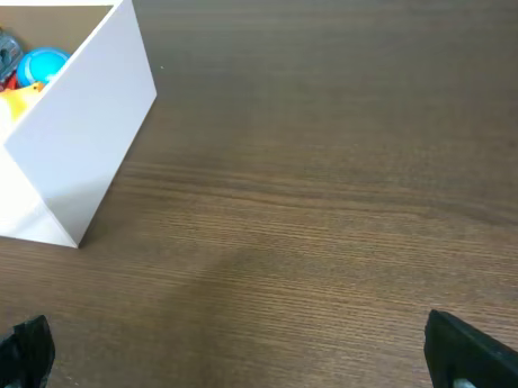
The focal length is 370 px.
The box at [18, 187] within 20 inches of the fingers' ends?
yes
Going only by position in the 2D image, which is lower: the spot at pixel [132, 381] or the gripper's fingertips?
the spot at pixel [132, 381]
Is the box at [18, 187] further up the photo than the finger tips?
yes
